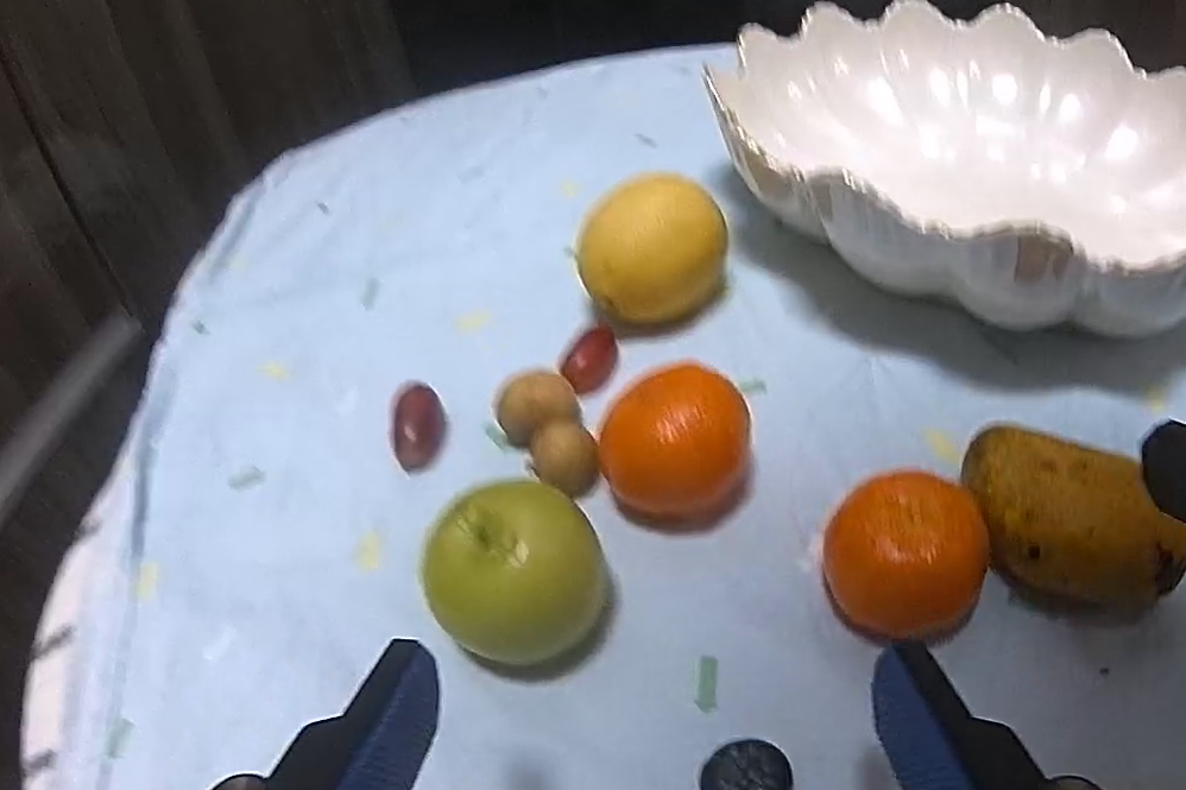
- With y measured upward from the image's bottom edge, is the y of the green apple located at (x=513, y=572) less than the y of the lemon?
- yes
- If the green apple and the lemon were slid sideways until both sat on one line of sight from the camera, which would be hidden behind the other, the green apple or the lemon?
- the lemon
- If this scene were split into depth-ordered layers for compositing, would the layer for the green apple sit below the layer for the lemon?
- no
